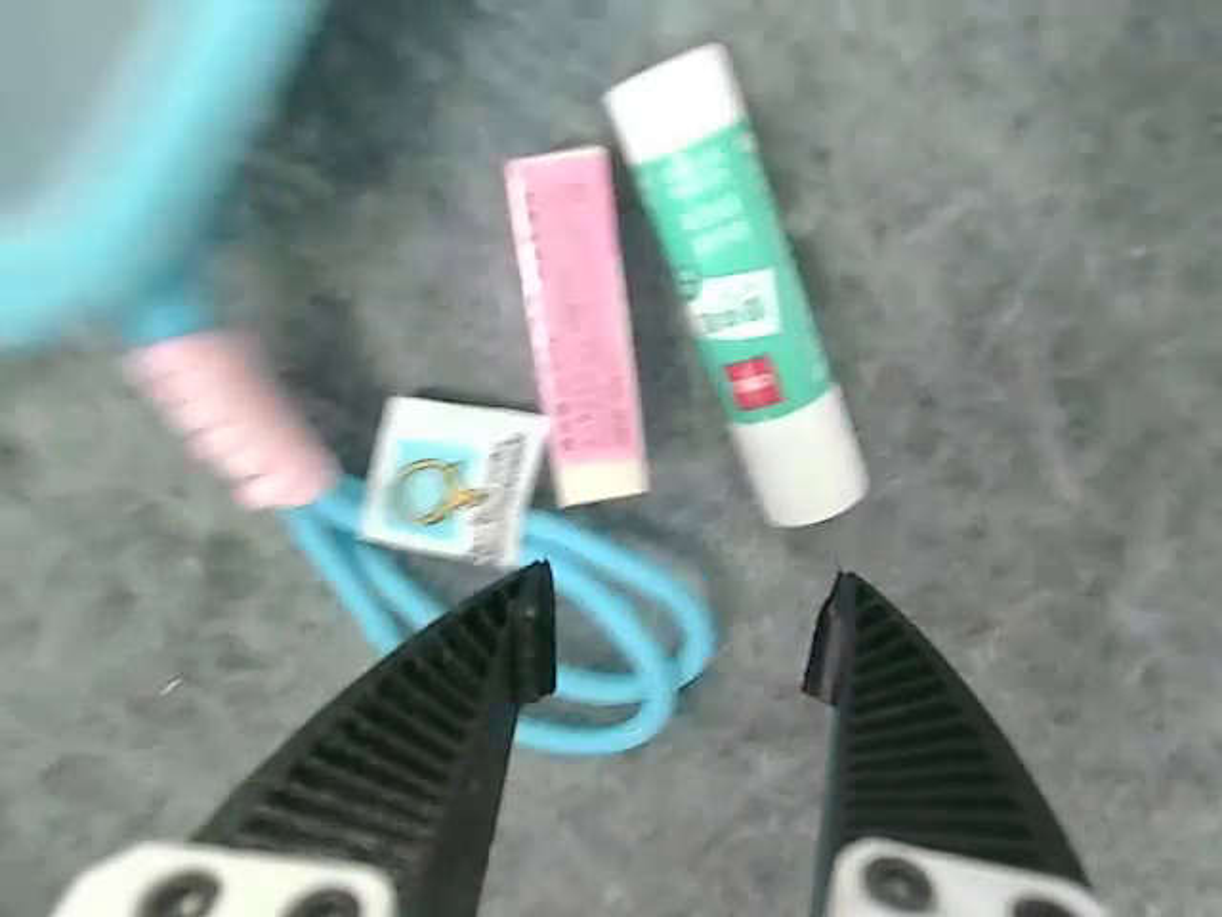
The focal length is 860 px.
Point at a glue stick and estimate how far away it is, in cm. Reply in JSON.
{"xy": [680, 119], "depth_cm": 13.5}
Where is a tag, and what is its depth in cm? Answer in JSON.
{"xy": [455, 467], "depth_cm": 15.3}
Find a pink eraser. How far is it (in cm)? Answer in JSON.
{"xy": [562, 199], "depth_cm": 13.7}
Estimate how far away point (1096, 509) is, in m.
0.175
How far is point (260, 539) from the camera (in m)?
0.166
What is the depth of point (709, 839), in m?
0.191
